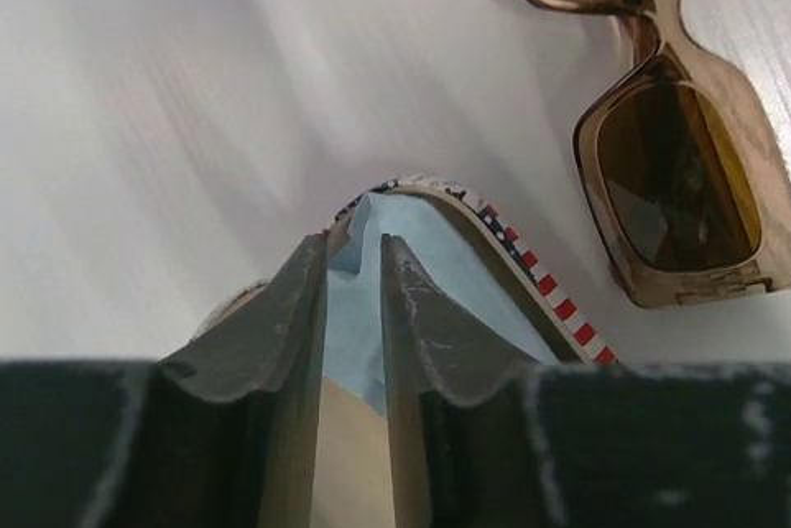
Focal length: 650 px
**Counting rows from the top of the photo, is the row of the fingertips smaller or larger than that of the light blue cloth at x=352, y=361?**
Smaller

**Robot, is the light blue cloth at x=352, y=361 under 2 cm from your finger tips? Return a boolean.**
False

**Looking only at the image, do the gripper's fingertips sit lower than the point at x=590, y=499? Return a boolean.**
False

